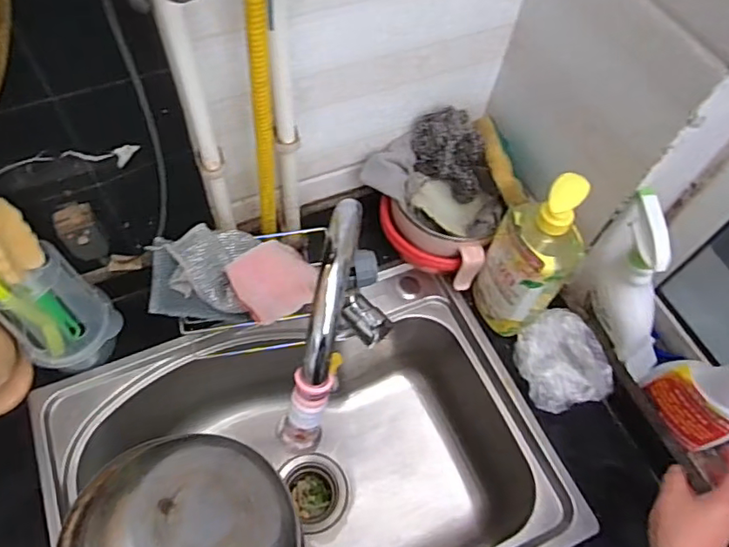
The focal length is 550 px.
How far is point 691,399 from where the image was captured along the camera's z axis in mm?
635

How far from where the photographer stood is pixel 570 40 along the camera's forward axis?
1.979 feet

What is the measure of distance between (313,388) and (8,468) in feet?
1.489

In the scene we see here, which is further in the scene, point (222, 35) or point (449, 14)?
point (449, 14)

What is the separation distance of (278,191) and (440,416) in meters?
0.421

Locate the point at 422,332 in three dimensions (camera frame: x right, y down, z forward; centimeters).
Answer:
(8.5, 8.6, 81.4)

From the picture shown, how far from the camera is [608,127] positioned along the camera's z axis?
23.54 inches

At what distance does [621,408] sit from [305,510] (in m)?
0.486

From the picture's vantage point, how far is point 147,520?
1.503ft

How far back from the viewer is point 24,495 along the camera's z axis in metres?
0.640

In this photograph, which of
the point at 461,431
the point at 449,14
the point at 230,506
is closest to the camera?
the point at 230,506

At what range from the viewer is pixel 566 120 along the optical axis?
2.129 ft

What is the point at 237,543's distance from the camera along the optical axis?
1.565 ft

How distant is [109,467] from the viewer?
21.94 inches

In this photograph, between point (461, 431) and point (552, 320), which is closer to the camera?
point (552, 320)

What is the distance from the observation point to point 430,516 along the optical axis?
79.2 cm

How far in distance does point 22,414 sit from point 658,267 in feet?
2.443

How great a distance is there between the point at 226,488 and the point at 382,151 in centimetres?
46.7

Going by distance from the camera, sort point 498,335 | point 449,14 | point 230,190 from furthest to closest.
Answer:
point 498,335
point 230,190
point 449,14

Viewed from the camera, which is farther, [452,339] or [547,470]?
[452,339]

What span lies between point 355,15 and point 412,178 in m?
0.222

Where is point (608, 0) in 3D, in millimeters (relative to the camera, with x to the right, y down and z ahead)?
(235, -263, 543)

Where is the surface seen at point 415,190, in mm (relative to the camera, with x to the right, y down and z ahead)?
(67, -109, 731)
